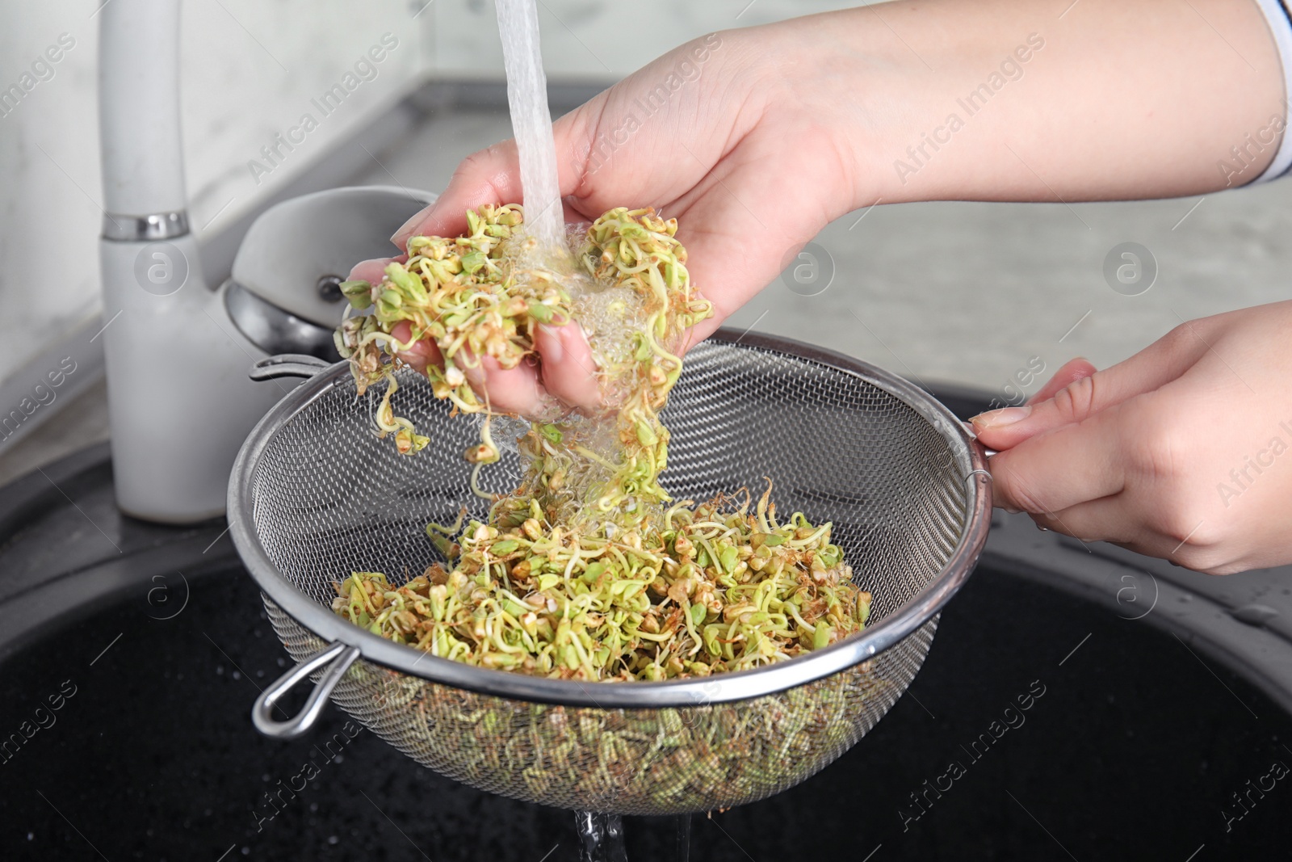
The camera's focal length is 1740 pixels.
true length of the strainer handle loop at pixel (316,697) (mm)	33
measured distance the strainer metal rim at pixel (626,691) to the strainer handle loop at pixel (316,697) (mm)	81
